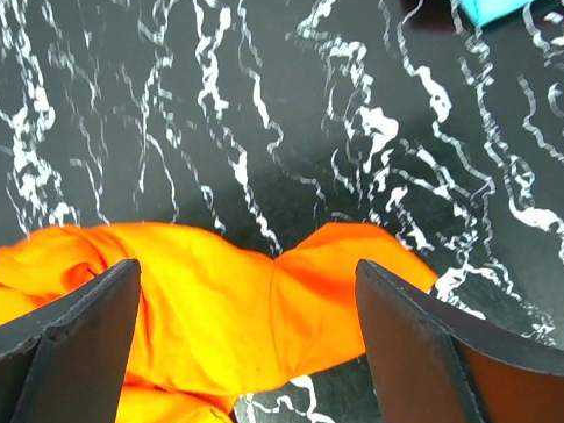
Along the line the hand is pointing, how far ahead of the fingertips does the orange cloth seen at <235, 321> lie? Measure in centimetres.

8.4

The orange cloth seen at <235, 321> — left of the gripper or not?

yes

